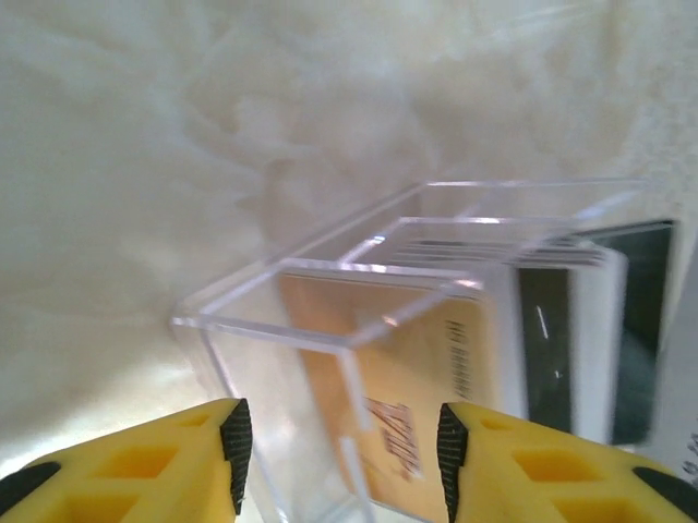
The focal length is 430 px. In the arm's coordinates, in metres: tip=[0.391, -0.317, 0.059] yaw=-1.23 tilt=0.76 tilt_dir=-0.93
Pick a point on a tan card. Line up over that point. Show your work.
Tan card: pixel (425, 381)
Going straight down, the gripper lands at: (251, 359)
Gap right in the picture ~ 0.023 m
Gap up in the picture ~ 0.004 m
Picture right, in the arm's axes = (cos(yaw), sin(yaw)) = (cos(-1.23), sin(-1.23)) = (0.334, -0.942)
Picture up, in the arm's axes = (-sin(yaw), cos(yaw)) = (0.942, 0.334)
Move = gap right * picture right + gap up * picture up = 0.023 * (0.334, -0.942) + 0.004 * (0.942, 0.334) = (0.011, -0.020) m
New position = tip + move = (0.391, -0.317) + (0.011, -0.020) = (0.402, -0.337) m
Length of the move = sqrt(0.011**2 + (-0.020)**2) = 0.023 m
Lined up before moving (within 0.02 m)? 0.023 >= 0.02, so no
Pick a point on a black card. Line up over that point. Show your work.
Black card: pixel (645, 327)
Going straight down, the gripper lands at: (251, 359)
Gap right in the picture ~ 0.090 m
Gap up in the picture ~ 0.007 m
Picture right, in the arm's axes = (cos(yaw), sin(yaw)) = (cos(-1.23), sin(-1.23)) = (0.334, -0.942)
Picture up, in the arm's axes = (-sin(yaw), cos(yaw)) = (0.942, 0.334)
Move = gap right * picture right + gap up * picture up = 0.090 * (0.334, -0.942) + 0.007 * (0.942, 0.334) = (0.037, -0.082) m
New position = tip + move = (0.391, -0.317) + (0.037, -0.082) = (0.428, -0.399) m
Length of the move = sqrt(0.037**2 + (-0.082)**2) = 0.090 m
Lined up before moving (within 0.02 m)? 0.090 >= 0.02, so no
